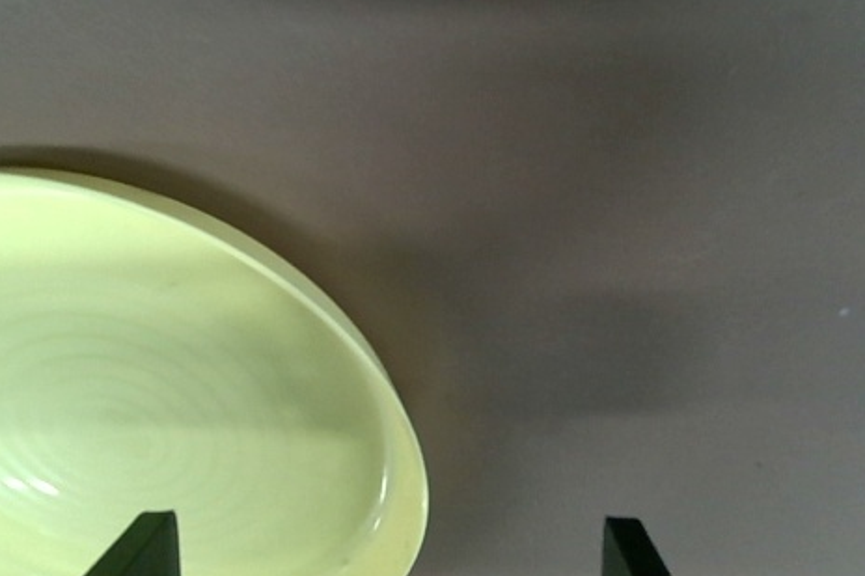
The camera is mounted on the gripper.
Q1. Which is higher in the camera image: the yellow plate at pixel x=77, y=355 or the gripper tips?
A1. The yellow plate at pixel x=77, y=355 is higher in the camera image.

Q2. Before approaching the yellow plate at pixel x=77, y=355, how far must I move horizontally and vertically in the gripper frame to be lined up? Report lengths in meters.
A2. It's 0.087 meters left and 0.033 meters up.

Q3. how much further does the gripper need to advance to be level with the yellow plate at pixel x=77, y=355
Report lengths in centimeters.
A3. 3.3 centimeters forward.

